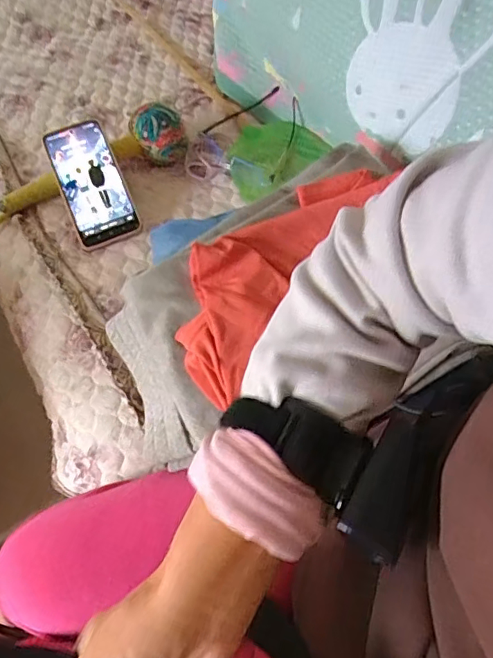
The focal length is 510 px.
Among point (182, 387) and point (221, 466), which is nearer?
point (221, 466)

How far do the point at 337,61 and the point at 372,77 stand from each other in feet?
0.233

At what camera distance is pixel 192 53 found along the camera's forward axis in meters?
0.863

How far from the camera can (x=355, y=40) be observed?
0.560 metres

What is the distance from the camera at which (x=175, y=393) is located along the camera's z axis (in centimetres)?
44.5

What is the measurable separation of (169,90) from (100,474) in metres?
0.601

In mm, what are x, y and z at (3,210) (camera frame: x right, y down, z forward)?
(-309, -150, 644)

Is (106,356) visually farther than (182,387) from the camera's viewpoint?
Yes

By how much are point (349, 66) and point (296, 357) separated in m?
0.442

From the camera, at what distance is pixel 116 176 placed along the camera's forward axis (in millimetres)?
646

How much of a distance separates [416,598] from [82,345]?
0.418 meters

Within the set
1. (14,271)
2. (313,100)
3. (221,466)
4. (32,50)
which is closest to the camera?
(221,466)

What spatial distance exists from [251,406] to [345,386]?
0.167 ft

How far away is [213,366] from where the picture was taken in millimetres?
430

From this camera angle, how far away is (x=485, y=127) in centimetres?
46.5

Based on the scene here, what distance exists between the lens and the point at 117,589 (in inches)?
15.97

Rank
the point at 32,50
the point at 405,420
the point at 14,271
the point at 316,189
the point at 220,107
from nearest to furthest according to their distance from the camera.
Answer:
the point at 405,420, the point at 316,189, the point at 14,271, the point at 220,107, the point at 32,50

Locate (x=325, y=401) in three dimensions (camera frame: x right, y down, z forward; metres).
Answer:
(0.041, 0.038, 0.263)

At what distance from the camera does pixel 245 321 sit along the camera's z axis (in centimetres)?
43.7

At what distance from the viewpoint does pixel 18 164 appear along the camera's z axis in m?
0.702

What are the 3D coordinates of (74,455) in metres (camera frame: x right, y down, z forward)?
(-0.186, 0.137, 0.549)

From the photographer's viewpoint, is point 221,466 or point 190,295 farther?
point 190,295

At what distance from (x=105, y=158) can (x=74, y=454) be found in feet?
1.212
